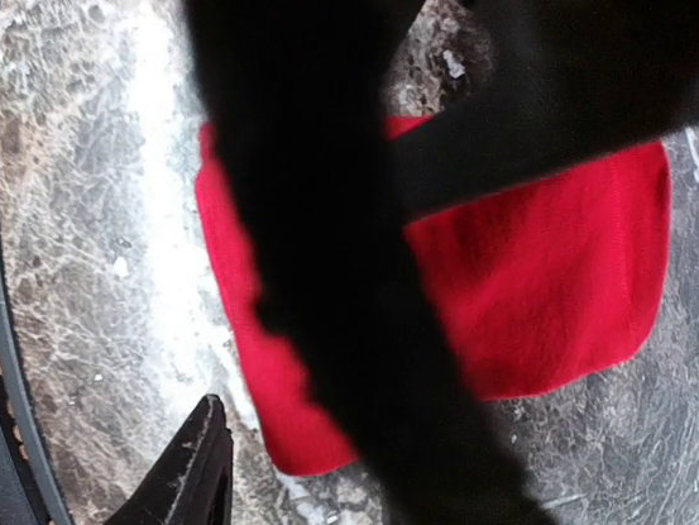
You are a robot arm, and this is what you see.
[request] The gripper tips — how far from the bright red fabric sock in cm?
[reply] 7.2
